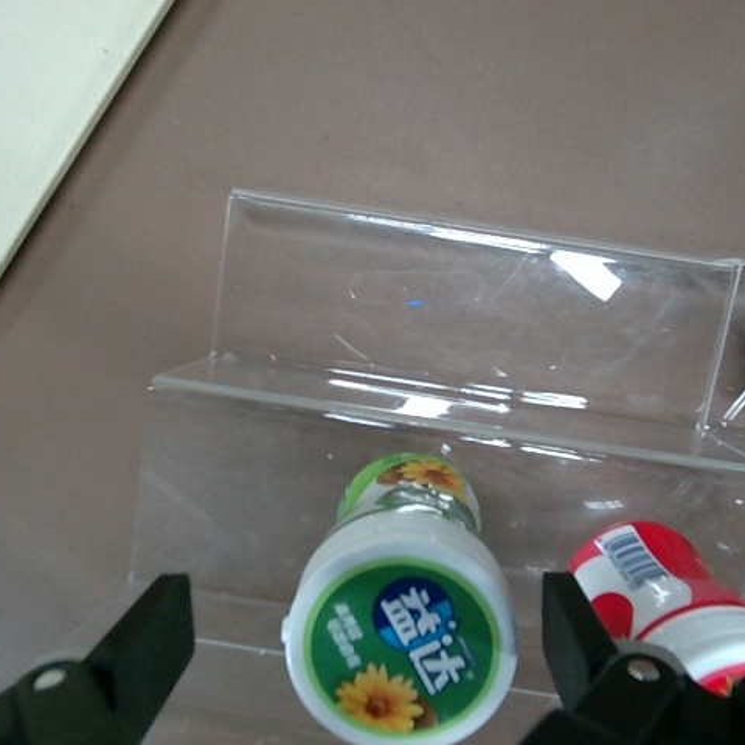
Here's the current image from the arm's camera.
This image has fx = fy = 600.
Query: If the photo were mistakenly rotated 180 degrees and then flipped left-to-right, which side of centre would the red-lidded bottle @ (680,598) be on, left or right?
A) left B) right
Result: B
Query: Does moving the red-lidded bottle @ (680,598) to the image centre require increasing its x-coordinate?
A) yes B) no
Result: B
